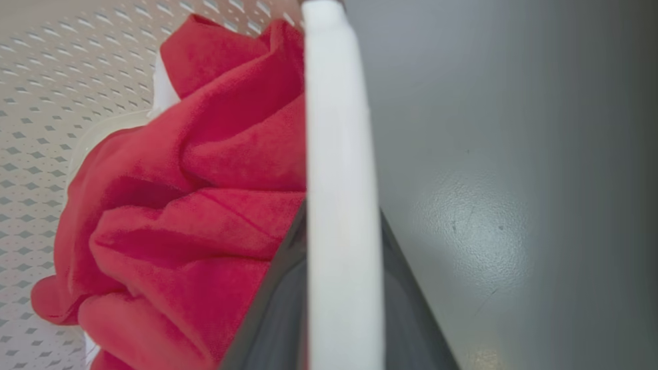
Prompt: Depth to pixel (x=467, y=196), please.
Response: 7.1 in

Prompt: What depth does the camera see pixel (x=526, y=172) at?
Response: 6.9 in

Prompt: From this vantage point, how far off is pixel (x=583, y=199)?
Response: 6.5 in

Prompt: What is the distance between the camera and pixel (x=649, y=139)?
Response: 6.3 in

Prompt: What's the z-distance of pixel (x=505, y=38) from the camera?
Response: 7.3 in

